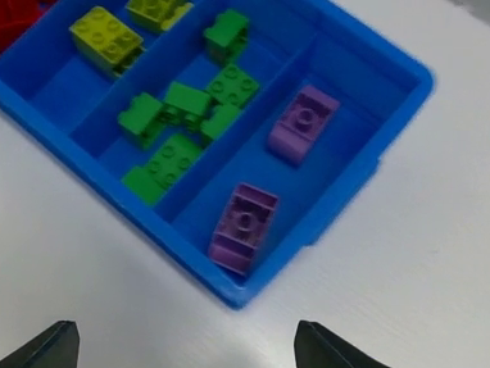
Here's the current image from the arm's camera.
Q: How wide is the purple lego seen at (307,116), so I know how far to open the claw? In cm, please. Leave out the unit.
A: 3.2
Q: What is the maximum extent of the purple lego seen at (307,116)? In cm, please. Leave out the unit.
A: 5.6
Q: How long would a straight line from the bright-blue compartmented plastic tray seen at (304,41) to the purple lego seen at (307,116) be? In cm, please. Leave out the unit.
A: 5.4
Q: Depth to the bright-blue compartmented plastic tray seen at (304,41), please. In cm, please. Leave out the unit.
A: 37.3
